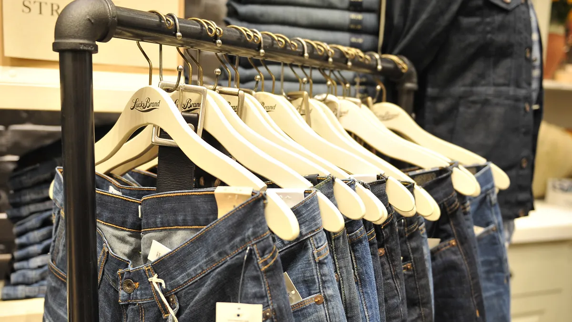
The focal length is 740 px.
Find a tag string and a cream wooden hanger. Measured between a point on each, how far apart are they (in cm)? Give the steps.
Tag string: at (242, 273), depth ≈ 95.6 cm
Cream wooden hanger: at (432, 141), depth ≈ 159.4 cm
Gap in the image plane ≈ 41.8 cm
Depth gap = 159.4 − 95.6 = 63.8 cm
Distance = √(gap in the image plane² + depth gap²) = √(41.8² + 63.8²) = 76.3 cm
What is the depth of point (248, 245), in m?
0.953
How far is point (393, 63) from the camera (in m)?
1.660
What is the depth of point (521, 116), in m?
1.859
